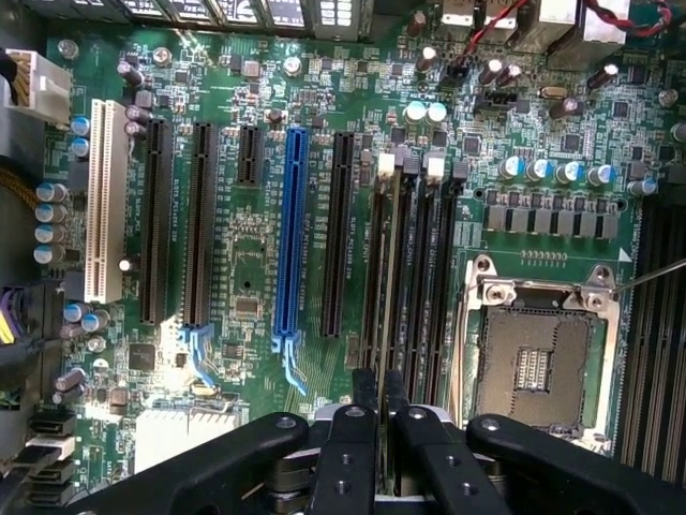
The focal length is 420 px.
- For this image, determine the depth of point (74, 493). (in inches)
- approximately 7.8 inches
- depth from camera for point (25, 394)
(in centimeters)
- approximately 17.1 centimeters
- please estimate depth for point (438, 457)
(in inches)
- approximately 3.4 inches
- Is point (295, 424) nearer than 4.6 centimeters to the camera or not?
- nope
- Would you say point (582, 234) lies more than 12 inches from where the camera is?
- nope
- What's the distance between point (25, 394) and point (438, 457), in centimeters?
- approximately 17.2 centimeters
